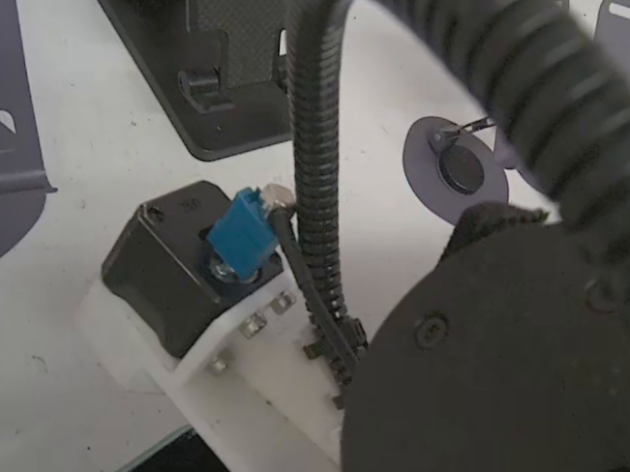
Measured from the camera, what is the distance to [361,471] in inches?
3.42

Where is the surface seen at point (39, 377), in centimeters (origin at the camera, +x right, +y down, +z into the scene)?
(-11.2, 5.8, 28.5)

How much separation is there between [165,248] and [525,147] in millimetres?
117

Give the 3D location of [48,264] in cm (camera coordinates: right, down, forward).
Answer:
(-11.5, 1.6, 31.4)

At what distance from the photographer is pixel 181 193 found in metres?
0.170

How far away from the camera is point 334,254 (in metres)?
0.148

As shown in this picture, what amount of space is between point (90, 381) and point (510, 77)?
273 mm

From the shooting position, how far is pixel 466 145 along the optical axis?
0.457 m

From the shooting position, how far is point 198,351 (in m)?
0.161

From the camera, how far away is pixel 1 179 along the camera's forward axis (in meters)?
0.282

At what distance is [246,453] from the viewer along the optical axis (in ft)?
0.521

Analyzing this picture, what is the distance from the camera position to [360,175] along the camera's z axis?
0.412 metres

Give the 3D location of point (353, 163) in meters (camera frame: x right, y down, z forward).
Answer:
(0.028, -0.038, 0.415)

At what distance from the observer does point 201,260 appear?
6.34 inches

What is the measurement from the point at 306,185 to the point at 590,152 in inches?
3.49
